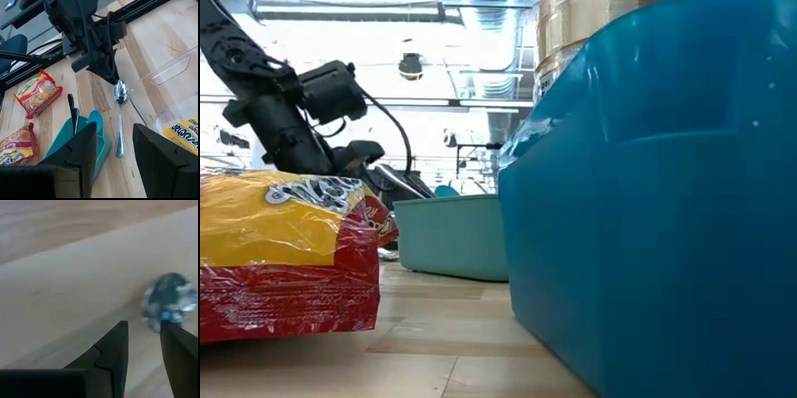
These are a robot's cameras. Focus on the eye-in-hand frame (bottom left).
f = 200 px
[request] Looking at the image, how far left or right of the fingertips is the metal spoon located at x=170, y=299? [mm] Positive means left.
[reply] -14
